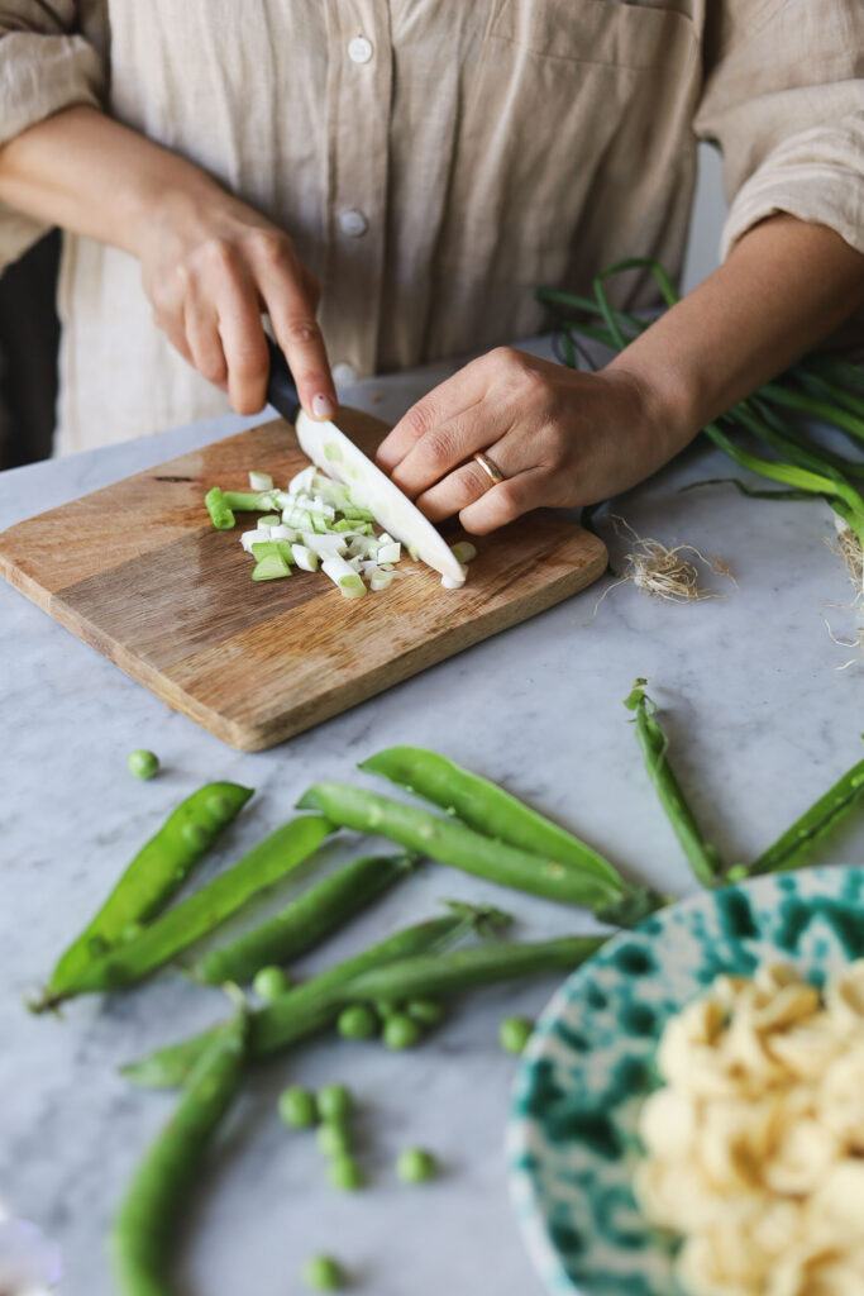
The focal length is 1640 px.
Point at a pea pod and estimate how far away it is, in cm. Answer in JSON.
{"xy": [311, 1000], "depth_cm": 50.0}
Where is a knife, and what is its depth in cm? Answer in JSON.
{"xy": [361, 475], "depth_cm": 70.0}
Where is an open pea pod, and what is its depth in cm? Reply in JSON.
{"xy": [153, 876], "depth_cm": 53.9}
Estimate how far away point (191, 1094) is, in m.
0.479
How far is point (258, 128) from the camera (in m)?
0.788
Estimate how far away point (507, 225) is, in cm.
85.5
